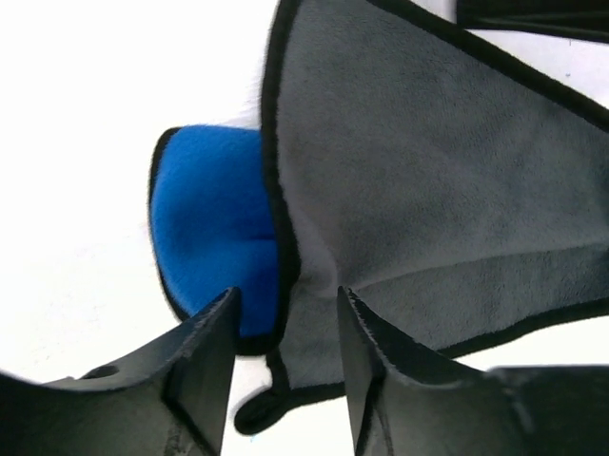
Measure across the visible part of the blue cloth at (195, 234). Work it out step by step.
True size ≈ 5.5 cm
Edge pixels: (153, 241), (272, 223)
Size in the image = √((272 − 153)² + (241 − 223)²) = 120 px
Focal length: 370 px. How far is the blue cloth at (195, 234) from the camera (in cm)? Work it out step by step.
Depth = focal length × true size ÷ size in the image = 370 × 5.5 ÷ 120 = 17.0 cm
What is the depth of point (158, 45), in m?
0.182
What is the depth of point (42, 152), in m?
0.183
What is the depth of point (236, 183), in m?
0.178
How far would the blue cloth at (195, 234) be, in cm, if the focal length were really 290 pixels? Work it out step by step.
Depth = focal length × true size ÷ size in the image = 290 × 5.5 ÷ 120 = 13.3 cm
